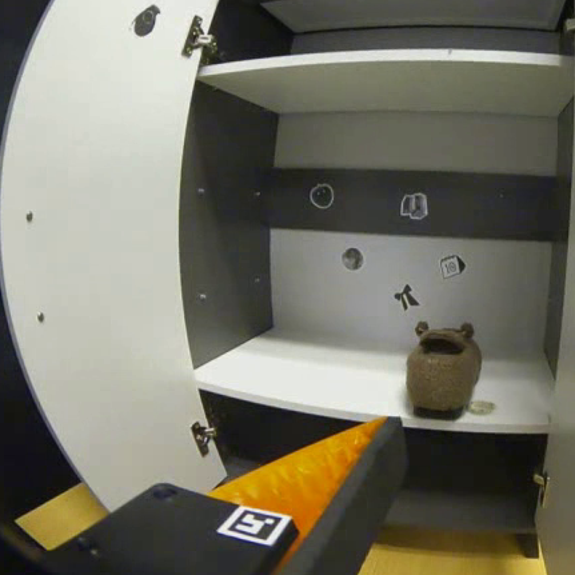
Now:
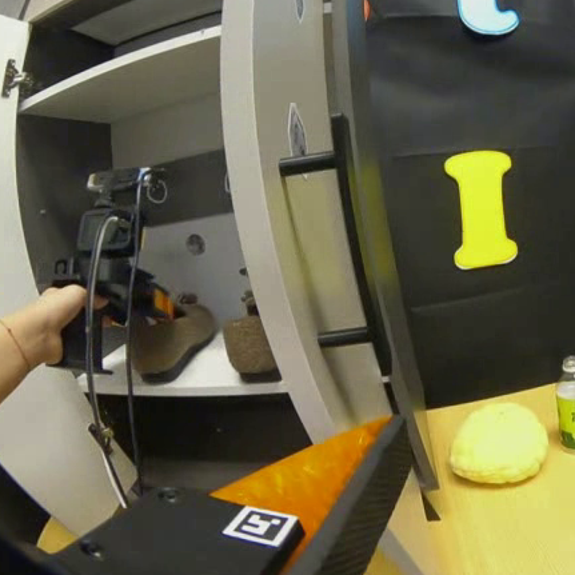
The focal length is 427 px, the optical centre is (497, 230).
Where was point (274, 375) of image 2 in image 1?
[454, 414]
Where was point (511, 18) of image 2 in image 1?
out of view
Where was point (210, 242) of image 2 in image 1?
[368, 259]
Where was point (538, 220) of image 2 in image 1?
out of view
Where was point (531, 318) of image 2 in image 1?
out of view
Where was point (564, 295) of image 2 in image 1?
out of view
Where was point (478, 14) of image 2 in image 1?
out of view
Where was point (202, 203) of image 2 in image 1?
[368, 219]
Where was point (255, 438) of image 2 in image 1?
hidden
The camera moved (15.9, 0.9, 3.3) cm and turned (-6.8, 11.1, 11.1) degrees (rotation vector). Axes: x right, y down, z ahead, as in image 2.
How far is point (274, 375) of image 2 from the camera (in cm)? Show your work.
Same point in image 1: (454, 414)
Lens distortion: too large to triangulate
Depth: about 44.0 cm
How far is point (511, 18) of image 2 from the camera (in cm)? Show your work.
Same point in image 1: out of view, so can't triangulate
Depth: about 104.0 cm
